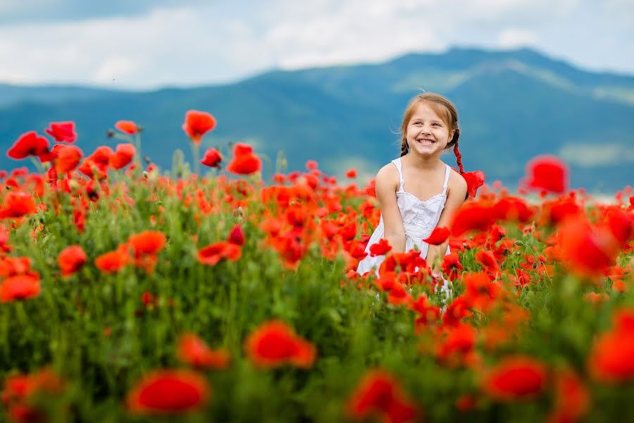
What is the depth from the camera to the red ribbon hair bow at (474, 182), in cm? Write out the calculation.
Opposite edges: (472, 171), (472, 197)
Actual span parallel to the image plane ≈ 18.2 cm
Apparent span = 197 − 171 = 26 px
Focal length ≈ 650 px
Depth = focal length × actual span ÷ apparent span = 650 × 18.2 ÷ 26 = 455.0 cm
